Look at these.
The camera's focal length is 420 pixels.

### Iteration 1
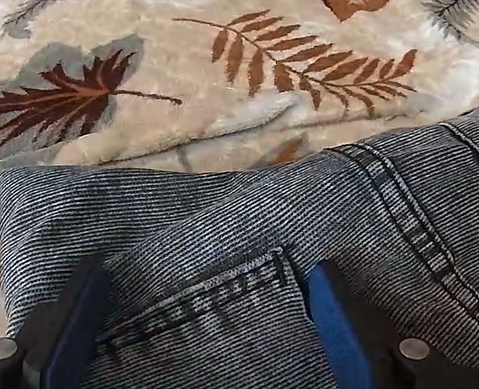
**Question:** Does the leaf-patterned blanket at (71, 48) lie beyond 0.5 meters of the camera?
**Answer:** No

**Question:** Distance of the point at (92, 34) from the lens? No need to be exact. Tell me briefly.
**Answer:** Maybe 0.28 meters.

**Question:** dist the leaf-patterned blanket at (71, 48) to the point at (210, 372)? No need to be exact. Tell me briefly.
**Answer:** 0.26 meters

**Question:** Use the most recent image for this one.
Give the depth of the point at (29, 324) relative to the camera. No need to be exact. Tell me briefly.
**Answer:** Roughly 0.08 meters.

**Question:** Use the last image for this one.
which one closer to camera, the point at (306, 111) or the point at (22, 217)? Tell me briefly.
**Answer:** the point at (22, 217)


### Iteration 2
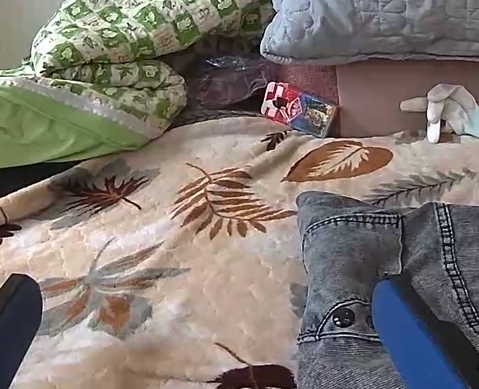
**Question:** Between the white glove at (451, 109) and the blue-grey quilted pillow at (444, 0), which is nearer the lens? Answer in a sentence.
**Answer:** It's the blue-grey quilted pillow.

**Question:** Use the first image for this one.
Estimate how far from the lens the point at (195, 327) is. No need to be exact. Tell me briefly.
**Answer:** 0.10 meters from the camera.

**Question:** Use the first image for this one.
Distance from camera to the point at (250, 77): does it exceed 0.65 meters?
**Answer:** No

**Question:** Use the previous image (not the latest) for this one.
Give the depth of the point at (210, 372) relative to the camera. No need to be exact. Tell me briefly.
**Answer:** 0.09 meters, roughly.

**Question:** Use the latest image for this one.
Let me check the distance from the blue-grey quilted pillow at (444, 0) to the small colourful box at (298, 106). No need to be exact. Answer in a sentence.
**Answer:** I'd say 0.29 meters.

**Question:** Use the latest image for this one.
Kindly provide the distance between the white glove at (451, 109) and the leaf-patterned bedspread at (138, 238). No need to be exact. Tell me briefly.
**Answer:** roughly 0.51 meters

